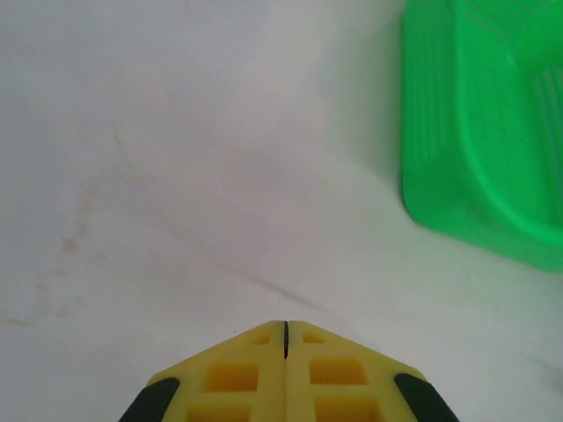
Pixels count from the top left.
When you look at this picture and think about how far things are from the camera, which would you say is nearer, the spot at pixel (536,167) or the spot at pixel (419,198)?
the spot at pixel (419,198)
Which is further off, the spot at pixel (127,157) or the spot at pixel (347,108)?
the spot at pixel (347,108)
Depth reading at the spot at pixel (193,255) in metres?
0.217 metres
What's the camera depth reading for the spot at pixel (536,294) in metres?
0.328 metres
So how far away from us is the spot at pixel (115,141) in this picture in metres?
0.222 metres
